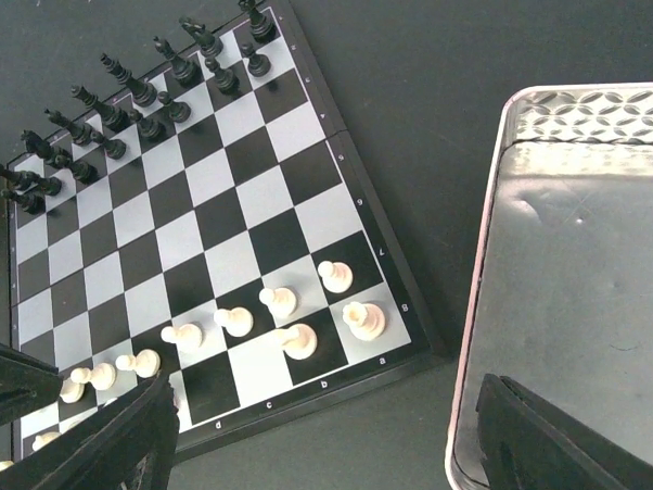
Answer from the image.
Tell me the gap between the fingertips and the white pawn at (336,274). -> 11.7 centimeters.
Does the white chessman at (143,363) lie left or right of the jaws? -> Left.
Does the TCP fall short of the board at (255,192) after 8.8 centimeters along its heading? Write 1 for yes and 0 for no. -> 1
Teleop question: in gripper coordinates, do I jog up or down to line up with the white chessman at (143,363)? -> Down.
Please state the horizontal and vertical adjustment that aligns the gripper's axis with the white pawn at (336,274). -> Right by 0.6 centimeters, down by 2.9 centimeters.
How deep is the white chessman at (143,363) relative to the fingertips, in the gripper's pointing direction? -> 11.7 centimeters.
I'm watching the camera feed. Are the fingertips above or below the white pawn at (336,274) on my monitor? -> Below.
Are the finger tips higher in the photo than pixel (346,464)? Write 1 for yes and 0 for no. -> 1.
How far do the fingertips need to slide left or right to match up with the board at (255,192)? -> Left by 4.2 centimeters.
